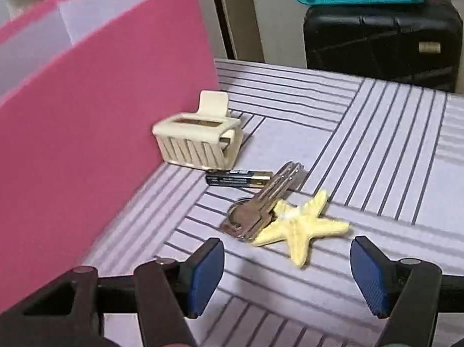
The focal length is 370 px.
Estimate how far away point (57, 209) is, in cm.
18.6
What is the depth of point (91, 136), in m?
0.200
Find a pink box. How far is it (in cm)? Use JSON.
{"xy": [41, 121], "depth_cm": 16.5}
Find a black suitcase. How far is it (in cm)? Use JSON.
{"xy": [406, 42], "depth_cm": 73.7}
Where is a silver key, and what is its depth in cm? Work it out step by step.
Position in the image: (247, 218)
Opposite edges: (230, 234), (299, 163)
Span in the image = √((299 − 230)² + (234 − 163)²) = 99 px
Physical span ≈ 6.1 cm
Depth = focal length × physical span / span in the image = 370 × 6.1 / 99 = 22.8 cm
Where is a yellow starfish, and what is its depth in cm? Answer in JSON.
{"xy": [297, 225], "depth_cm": 19.5}
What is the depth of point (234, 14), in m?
1.082
